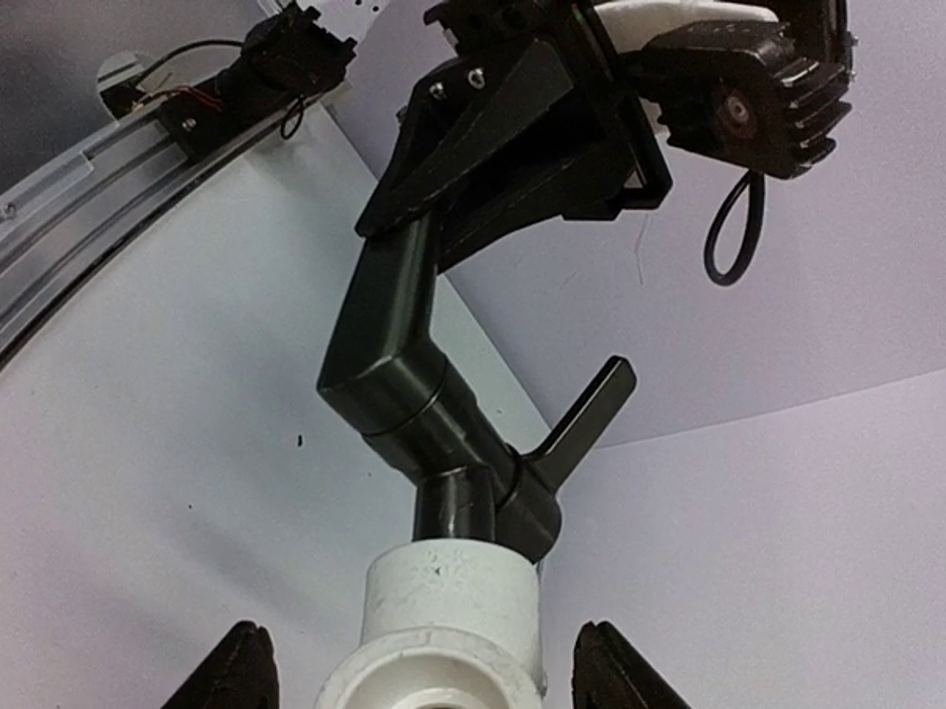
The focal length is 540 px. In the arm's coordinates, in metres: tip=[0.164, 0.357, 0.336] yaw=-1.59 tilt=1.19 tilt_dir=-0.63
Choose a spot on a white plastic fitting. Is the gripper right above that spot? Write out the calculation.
White plastic fitting: at (443, 678)
Where the gripper would land: (452, 648)
Offset right in the image ≈ -0.012 m
Offset up in the image ≈ -0.004 m
Image right, in the arm's axes = (cos(yaw), sin(yaw)) = (cos(-1.59), sin(-1.59)) = (-0.019, -1.000)
Image up, in the arm's axes = (-sin(yaw), cos(yaw)) = (1.000, -0.019)
Move = offset right · image right + offset up · image up = -0.012 · (-0.019, -1.000) + (-0.004) · (1.000, -0.019) = (-0.004, 0.012) m
New position = tip + move = (0.164, 0.357) + (-0.004, 0.012) = (0.160, 0.369) m
Distance to move = √((-0.004)² + 0.012²) = 0.013 m
Lined up (within 0.02 m)? 0.013 < 0.02, so yes
